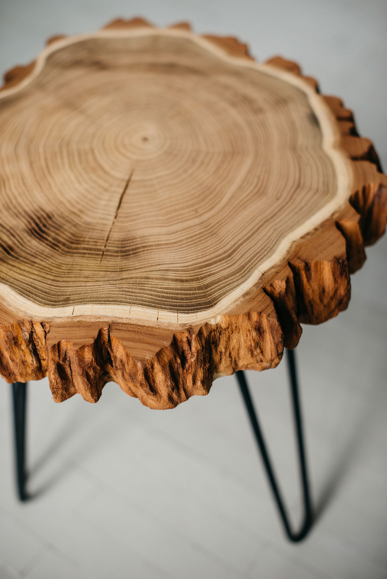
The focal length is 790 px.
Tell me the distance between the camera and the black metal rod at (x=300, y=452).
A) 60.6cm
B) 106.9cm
B
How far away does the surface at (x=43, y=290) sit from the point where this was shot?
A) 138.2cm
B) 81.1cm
B
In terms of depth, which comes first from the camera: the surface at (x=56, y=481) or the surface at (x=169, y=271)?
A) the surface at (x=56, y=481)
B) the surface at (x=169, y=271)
B
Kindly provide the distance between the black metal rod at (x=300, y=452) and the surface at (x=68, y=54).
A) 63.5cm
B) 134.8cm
A
